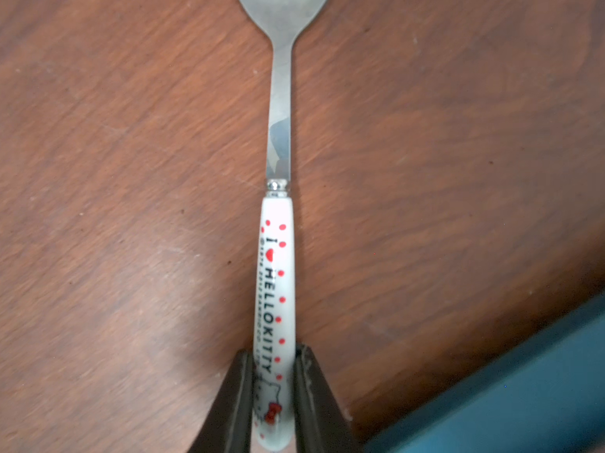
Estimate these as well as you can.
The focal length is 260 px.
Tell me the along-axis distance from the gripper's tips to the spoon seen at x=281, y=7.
About 3.7 cm.
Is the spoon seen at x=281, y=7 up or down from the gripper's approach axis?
Up.
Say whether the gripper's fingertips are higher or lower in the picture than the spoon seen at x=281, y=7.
Lower.
